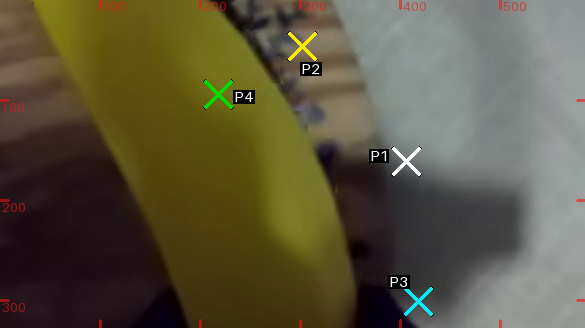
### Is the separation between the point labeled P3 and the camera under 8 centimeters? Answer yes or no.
no

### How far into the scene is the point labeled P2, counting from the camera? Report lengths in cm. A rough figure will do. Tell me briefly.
About 14 centimeters.

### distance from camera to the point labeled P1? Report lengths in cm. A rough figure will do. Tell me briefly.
16 centimeters or so.

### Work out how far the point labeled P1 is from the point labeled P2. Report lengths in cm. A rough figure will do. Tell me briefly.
Roughly 4 centimeters.

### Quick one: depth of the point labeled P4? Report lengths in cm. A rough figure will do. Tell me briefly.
It's 11 centimeters away.

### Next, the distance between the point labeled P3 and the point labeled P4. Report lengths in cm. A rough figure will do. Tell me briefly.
Close to 9 centimeters.

